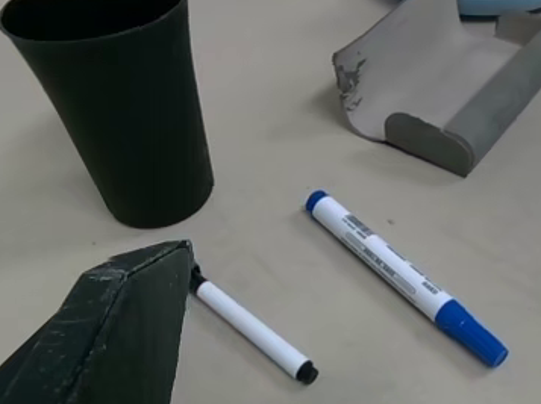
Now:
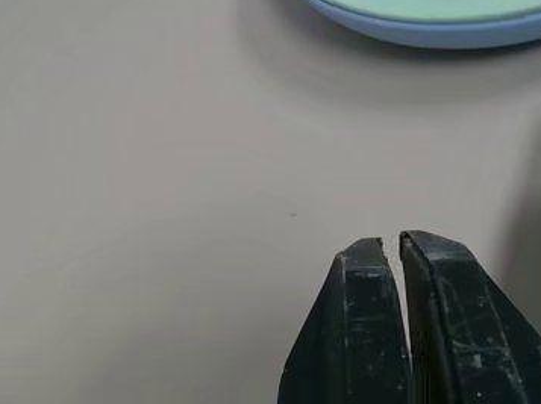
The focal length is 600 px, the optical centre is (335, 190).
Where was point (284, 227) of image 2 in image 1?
[337, 50]
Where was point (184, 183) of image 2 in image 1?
[293, 29]
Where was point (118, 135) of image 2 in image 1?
[264, 7]
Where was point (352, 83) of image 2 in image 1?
[387, 11]
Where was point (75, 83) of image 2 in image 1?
out of view
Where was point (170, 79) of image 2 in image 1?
out of view
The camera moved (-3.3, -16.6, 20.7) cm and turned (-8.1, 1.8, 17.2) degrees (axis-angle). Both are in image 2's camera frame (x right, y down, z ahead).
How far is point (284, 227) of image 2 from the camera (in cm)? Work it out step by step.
In image 1: (337, 50)
Lens distortion: small
Without the rotation = (337, 50) rotated by (8.1, -1.8, -17.2) degrees = (262, -33)
Disparity in y = -33 - 227 = -260 px
Pixels from centre = -33 - 190 = -223 px
Depth = (focal length × move down - pixels from centre × move ahead) / disparity = (600 × (-16.6) - (-223) × 20.7) / (-260) = (-9960 - (-4616.1)) / (-260) = -5343.9 / (-260) = 20.6 cm
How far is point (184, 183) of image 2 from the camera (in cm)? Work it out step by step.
In image 1: (293, 29)
Lens distortion: small
Without the rotation = (293, 29) rotated by (8.1, -1.8, -17.2) degrees = (211, -42)
Disparity in y = -42 - 183 = -225 px
Pixels from centre = -42 - 190 = -232 px
Depth = (focal length × move down - pixels from centre × move ahead) / disparity = (600 × (-16.6) - (-232) × 20.7) / (-225) = (-9960 - (-4802.4)) / (-225) = -5157.6 / (-225) = 22.9 cm
